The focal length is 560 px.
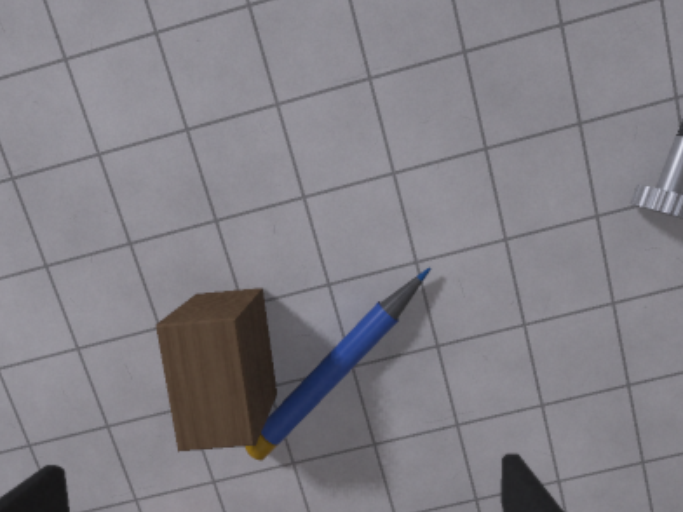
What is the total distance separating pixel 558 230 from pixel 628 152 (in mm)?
43

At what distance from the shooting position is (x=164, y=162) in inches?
9.73

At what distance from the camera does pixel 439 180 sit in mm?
240

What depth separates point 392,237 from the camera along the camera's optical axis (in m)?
0.25

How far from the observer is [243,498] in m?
0.27

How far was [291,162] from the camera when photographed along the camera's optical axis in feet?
0.80

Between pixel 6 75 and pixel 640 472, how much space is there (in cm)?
33.6

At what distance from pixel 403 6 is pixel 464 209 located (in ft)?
0.29

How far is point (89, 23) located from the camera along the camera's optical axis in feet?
0.78

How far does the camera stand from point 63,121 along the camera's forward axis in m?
0.25

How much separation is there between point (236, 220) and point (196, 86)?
0.192ft

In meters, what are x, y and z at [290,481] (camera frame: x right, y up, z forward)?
(-0.025, -0.110, 0.271)

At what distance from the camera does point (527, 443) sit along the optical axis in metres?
0.26

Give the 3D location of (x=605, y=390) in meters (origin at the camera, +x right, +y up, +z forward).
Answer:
(0.122, -0.063, 0.252)
